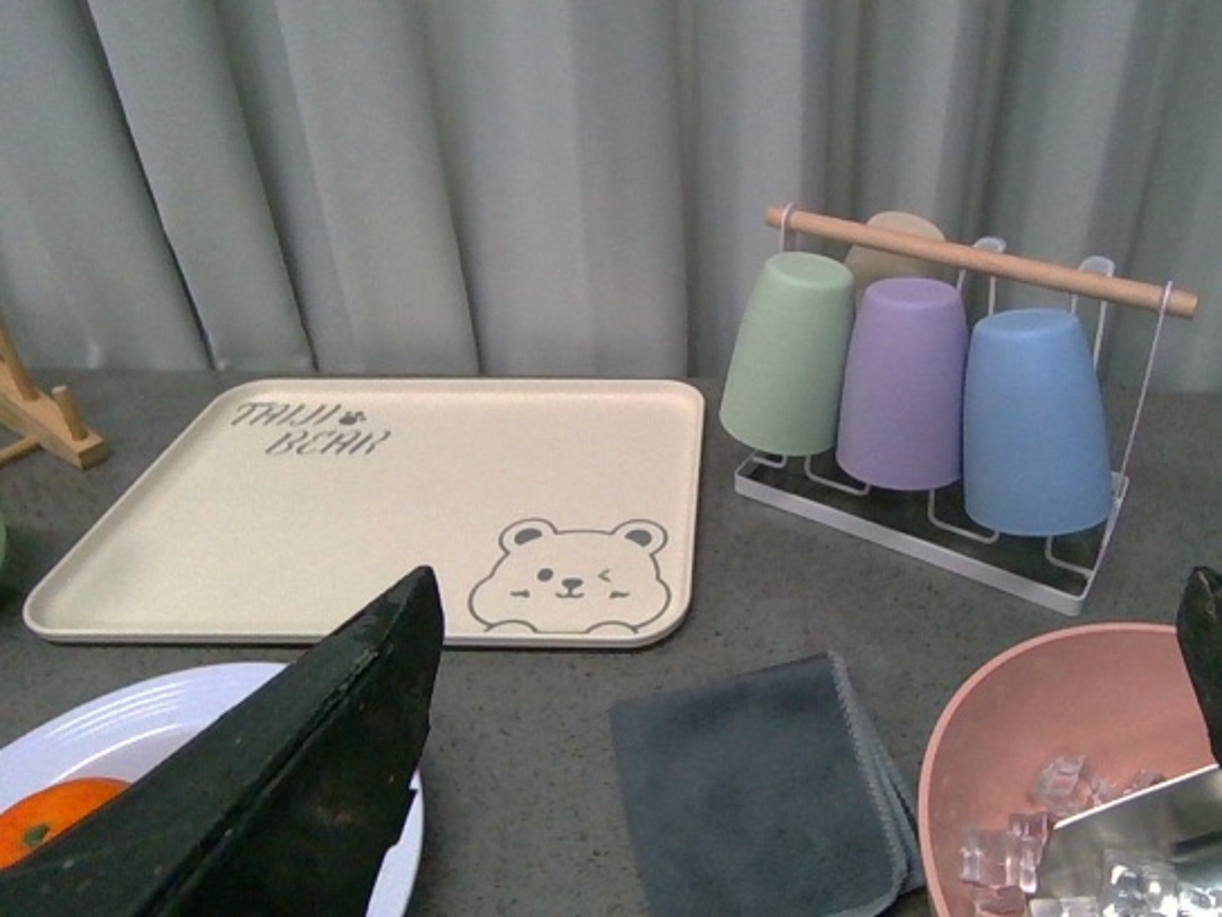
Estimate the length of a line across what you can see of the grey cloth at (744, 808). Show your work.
Physical size: about 12.1 cm
Edges: (632, 835), (897, 773)
Apparent size = sqrt((897 - 632)^2 + (835 - 773)^2) = 272 px
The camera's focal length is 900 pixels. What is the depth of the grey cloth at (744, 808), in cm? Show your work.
Depth = focal length * physical size / apparent size = 900 * 12.1 / 272 = 40.0 cm
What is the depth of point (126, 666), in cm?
48.7
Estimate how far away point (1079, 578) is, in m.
0.517
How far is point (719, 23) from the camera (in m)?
0.622
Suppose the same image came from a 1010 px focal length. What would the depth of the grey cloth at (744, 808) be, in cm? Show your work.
Depth = focal length * physical size / apparent size = 1010 * 12.1 / 272 = 44.9 cm
